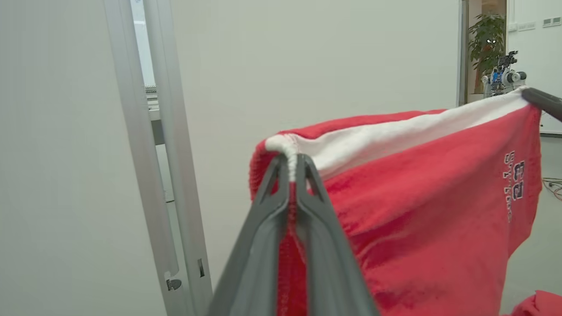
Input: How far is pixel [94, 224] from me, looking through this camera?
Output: Roughly 37.4 centimetres.
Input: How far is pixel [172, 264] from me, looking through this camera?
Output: Roughly 44.5 centimetres.
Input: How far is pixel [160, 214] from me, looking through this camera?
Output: Roughly 42.4 centimetres.
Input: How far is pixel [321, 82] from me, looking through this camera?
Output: Roughly 56.3 centimetres.
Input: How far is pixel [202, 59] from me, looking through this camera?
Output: Roughly 41.8 centimetres.
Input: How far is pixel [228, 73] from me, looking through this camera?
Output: Roughly 44.6 centimetres.
